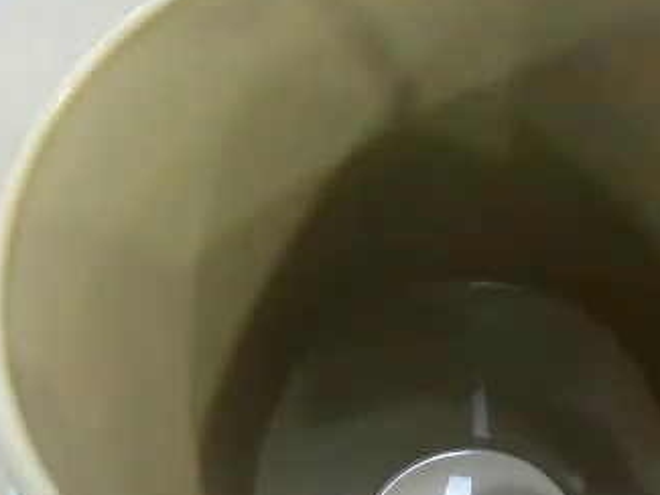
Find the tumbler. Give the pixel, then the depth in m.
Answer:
[472,293], 0.154 m

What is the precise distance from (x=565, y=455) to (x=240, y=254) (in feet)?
0.258

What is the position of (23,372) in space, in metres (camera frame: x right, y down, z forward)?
(-0.035, 0.014, 0.078)

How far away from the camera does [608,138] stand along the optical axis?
11.7 centimetres

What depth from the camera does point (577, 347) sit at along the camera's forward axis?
14.6 cm

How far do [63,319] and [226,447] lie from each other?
52 mm

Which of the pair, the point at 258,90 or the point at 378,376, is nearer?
the point at 258,90

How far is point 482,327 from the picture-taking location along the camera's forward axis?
15.3cm

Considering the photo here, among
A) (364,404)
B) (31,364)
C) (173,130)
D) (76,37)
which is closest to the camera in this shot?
(31,364)

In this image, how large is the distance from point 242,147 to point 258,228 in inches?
0.64

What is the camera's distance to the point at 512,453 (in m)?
0.149

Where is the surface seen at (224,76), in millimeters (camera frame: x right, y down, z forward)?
(-17, -26, 110)

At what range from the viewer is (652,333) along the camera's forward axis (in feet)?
0.427

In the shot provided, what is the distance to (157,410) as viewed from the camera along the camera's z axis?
0.110 metres

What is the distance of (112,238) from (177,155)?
1.7 cm

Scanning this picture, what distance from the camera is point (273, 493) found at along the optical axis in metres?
0.143

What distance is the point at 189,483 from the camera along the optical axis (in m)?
0.115

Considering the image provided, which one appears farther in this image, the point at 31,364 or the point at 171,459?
the point at 171,459
